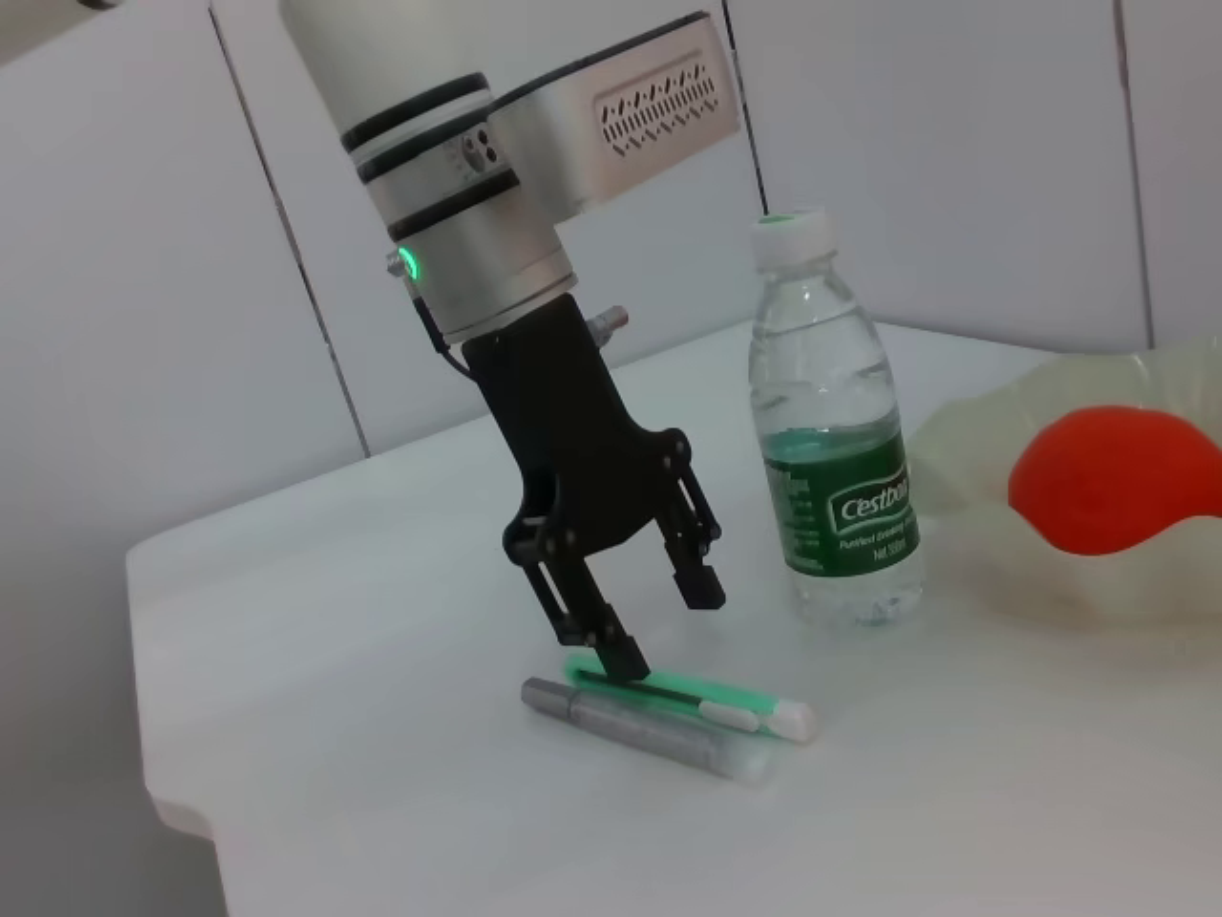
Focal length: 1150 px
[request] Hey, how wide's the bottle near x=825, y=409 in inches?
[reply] 2.2 inches
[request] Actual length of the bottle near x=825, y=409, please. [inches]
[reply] 6.9 inches
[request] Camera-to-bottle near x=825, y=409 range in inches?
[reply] 18.3 inches
